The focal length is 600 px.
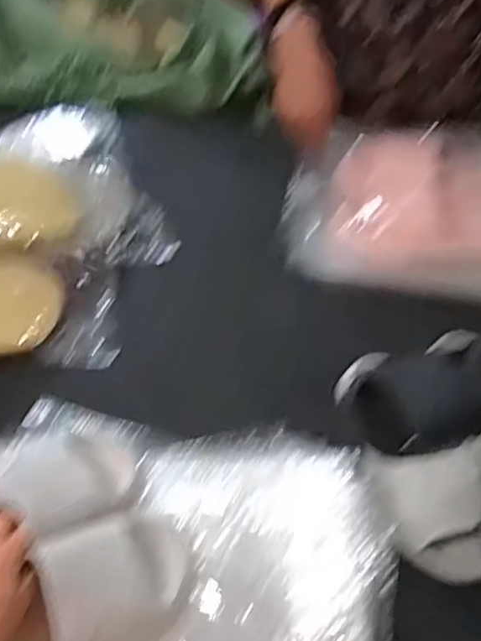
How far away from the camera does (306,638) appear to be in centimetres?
51.5

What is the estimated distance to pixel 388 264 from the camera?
0.839 meters

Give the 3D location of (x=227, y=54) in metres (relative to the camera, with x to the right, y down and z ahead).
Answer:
(-0.028, -0.480, 1.134)

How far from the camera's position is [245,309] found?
81.5 cm

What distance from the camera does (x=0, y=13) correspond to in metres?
0.970

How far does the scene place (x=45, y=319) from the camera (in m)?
0.762

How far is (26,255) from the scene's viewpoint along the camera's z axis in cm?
75.1

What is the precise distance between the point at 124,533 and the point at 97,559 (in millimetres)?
34

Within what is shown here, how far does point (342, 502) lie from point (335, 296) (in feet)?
1.083

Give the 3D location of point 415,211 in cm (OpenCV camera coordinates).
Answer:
(23.4, -14.3, 84.0)

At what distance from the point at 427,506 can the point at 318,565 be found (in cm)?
14.6

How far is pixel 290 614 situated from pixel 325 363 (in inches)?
14.11

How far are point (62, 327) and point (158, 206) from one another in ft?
0.756

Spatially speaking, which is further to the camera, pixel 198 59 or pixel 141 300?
pixel 198 59

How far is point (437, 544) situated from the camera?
0.616 meters

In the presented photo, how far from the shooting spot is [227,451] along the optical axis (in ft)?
2.056

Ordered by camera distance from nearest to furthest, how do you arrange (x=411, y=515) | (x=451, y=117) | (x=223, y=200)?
(x=411, y=515) → (x=223, y=200) → (x=451, y=117)

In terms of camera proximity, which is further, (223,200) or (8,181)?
(223,200)

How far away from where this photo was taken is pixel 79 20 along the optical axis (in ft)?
3.948

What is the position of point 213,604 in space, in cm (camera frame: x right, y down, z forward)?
(-2.5, 26.5, 53.4)

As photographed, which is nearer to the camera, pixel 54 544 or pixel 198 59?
pixel 54 544

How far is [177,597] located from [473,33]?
83.4cm

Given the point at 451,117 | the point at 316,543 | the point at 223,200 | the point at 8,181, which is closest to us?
the point at 316,543
